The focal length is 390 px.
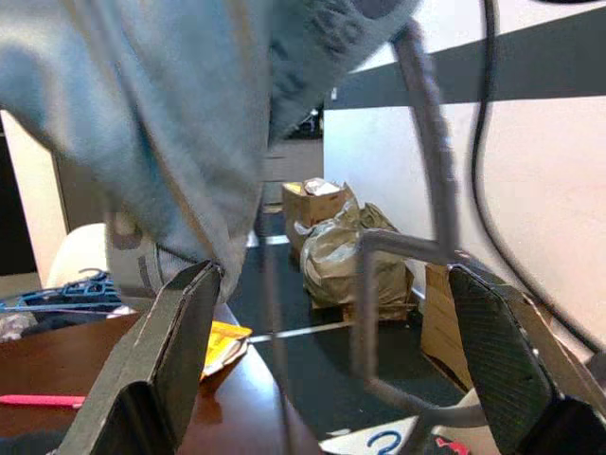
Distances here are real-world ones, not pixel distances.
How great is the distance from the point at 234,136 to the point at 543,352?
0.324 feet

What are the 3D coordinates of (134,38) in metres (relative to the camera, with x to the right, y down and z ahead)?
(-0.044, -0.050, 0.103)

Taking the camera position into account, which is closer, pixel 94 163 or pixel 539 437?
pixel 539 437

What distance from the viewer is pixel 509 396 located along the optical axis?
0.08 m

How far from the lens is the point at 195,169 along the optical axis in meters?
0.12

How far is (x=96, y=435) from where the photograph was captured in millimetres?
60

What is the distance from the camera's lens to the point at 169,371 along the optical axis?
0.240 ft

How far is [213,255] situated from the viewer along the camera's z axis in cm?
12.7

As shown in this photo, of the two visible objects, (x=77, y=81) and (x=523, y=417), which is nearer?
(x=523, y=417)

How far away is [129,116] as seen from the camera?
10.5 cm

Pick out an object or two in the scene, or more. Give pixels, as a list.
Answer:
- grey hanger (432, 171)

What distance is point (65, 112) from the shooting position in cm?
10.0

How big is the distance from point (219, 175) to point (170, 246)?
1.09 inches

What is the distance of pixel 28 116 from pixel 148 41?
36 mm

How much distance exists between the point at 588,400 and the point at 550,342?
0.038 ft

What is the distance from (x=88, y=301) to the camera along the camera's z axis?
2.620ft

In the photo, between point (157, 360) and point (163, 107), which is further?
point (163, 107)

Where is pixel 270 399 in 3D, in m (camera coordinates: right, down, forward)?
(-0.036, 0.193, 0.436)
